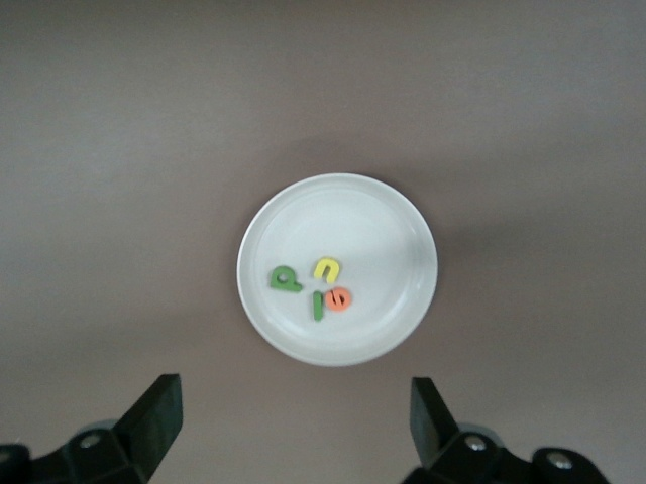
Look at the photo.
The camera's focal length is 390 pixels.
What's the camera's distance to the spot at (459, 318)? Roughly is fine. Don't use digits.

Seventeen inches.

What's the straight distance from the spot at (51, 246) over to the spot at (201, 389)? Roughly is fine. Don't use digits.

Eight inches.

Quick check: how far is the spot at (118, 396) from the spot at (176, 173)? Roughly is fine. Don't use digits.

Ten inches.

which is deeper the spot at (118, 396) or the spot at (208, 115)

The spot at (118, 396).

